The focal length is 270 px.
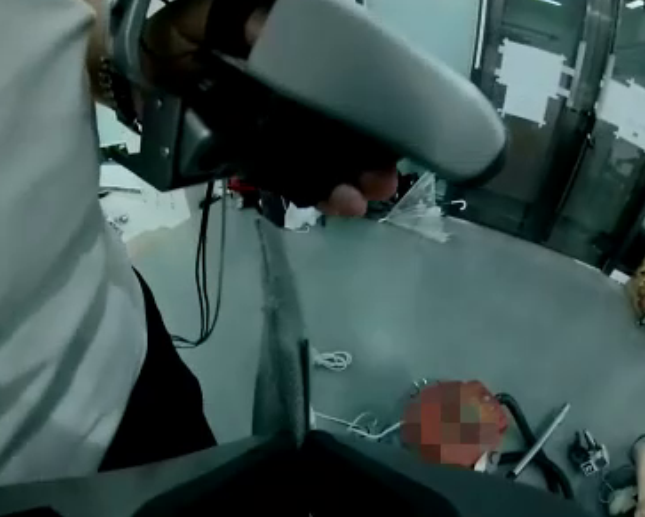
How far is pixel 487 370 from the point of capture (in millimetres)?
1144

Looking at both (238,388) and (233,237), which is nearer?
(238,388)

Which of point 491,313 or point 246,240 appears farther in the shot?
point 246,240

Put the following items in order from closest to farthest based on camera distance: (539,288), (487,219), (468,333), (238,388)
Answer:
(238,388) < (468,333) < (539,288) < (487,219)

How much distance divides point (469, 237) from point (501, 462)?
1796mm

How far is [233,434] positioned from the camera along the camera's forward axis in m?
0.89

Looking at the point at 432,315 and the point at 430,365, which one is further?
the point at 432,315

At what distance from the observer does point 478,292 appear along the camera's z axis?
1613 millimetres

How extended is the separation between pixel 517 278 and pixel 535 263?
37.6 centimetres

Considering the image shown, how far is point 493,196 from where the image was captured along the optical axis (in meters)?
2.22

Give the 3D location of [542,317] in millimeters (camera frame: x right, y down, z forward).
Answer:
(1409, 323, 1445)

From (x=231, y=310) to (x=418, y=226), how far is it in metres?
1.61

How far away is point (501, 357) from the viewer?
120.0 cm

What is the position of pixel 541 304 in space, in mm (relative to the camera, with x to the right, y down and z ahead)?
(1472, 260, 1541)

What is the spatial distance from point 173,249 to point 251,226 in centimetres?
65.1

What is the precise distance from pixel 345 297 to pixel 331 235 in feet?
2.25

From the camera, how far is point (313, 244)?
198.3 cm

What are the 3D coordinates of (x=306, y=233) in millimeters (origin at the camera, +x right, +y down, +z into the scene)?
(-123, -196, 2108)

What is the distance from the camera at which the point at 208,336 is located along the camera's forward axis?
4.170 feet

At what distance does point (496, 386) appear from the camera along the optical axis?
106.7 centimetres

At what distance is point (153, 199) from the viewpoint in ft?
9.20

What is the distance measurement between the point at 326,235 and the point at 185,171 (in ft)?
6.44

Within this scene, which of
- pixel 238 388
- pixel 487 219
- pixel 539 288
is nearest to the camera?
pixel 238 388
